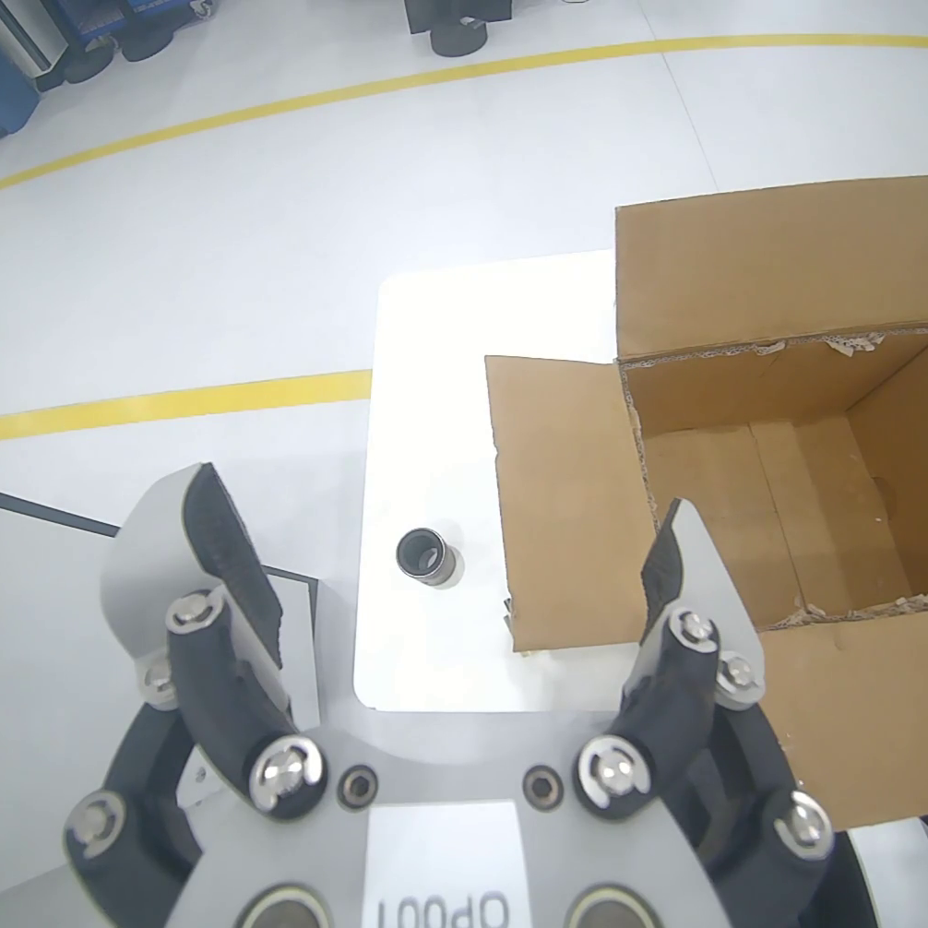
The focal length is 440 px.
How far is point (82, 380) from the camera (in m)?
1.447
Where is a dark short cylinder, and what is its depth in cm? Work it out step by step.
Pixel: (424, 556)
Edge pixels: (408, 575), (443, 540)
Size in the image = sqrt((443 - 408)**2 + (575 - 540)**2) = 49 px
Physical size ~ 4.9 cm
Depth = focal length * physical size / size in the image = 440 * 4.9 / 49 = 44.0 cm
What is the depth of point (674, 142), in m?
1.513
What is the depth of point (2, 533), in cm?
39.8
